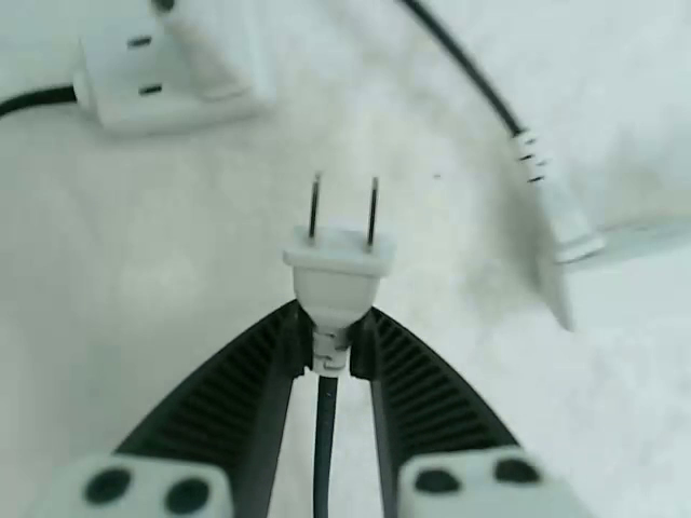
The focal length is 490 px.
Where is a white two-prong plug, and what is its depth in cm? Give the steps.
Pixel: (339, 264)
Edge pixels: (285, 250), (376, 289)
Size in the image = √((376 − 285)² + (289 − 250)²) = 99 px
True size ≈ 2.5 cm
Distance from the camera = focal length × true size / size in the image = 490 × 2.5 / 99 = 12.4 cm
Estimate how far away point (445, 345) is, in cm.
16.8
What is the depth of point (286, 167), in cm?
15.5
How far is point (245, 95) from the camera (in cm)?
14.7
